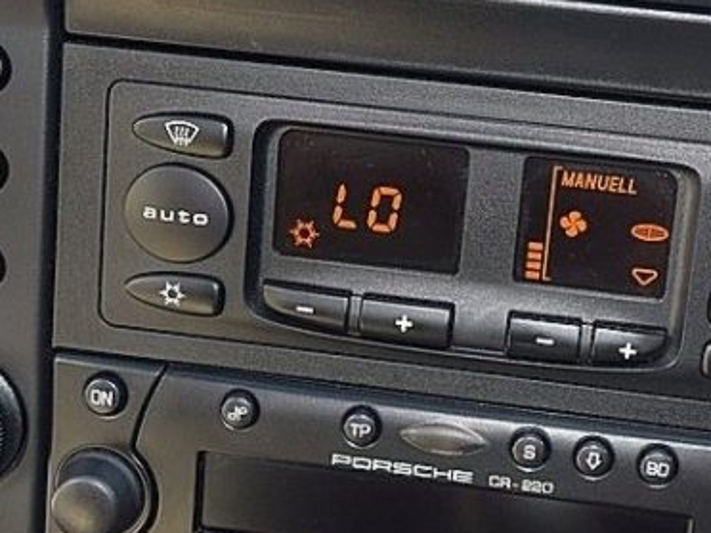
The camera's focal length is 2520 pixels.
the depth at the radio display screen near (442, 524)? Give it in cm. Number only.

59.9

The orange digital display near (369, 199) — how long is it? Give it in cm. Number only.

4.4

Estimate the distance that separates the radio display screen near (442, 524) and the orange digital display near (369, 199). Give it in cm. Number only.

8.1

